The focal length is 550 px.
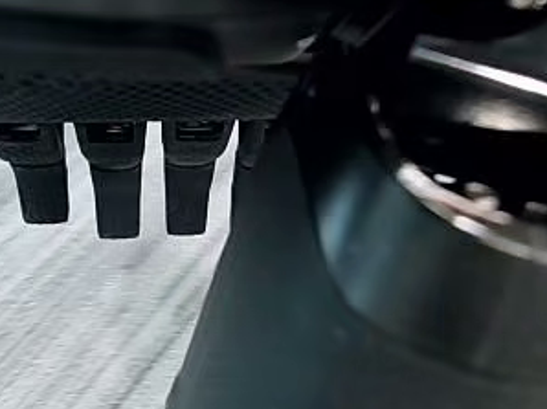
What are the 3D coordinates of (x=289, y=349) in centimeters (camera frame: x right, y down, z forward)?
(0.2, 1.9, 7.4)

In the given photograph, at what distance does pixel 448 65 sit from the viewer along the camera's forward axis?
0.215ft

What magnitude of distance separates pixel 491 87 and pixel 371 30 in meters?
0.015

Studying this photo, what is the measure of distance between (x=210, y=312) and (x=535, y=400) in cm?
4.6

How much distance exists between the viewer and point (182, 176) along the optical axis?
0.459ft

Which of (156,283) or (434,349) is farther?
(156,283)

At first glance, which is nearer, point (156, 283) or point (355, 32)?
point (355, 32)

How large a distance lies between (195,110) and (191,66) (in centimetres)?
1.8

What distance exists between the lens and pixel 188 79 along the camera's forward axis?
7.1 centimetres

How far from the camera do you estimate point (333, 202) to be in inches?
2.64

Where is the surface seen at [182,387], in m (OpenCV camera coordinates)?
(-0.017, 0.033, 0.100)

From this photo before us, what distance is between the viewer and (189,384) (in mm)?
97

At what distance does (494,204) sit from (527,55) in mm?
17

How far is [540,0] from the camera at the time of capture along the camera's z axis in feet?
0.209

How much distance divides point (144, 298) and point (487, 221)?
578 millimetres

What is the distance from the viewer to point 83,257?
586mm

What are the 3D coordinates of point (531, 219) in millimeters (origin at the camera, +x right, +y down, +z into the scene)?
(28, 1, 69)

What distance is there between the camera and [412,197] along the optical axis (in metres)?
0.061

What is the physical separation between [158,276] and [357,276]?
1.891ft

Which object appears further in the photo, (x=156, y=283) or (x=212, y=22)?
(x=156, y=283)

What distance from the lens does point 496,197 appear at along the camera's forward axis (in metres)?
0.068
